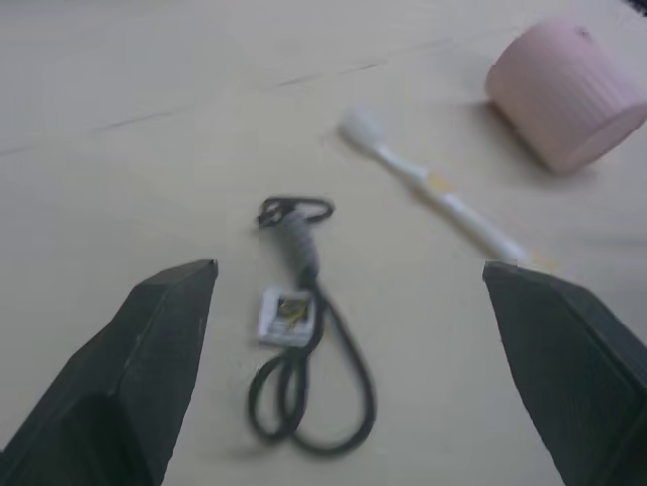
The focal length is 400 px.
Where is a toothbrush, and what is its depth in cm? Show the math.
Pixel: (360, 127)
Endpoints: (347, 115), (511, 262)
Apparent size = √((511 - 347)² + (262 - 115)²) = 220 px
Actual size ≈ 15.4 cm
Distance from the camera = focal length · actual size / apparent size = 400 · 15.4 / 220 = 28.0 cm
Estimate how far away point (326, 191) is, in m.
0.26
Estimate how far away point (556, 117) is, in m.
0.29
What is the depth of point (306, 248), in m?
0.21
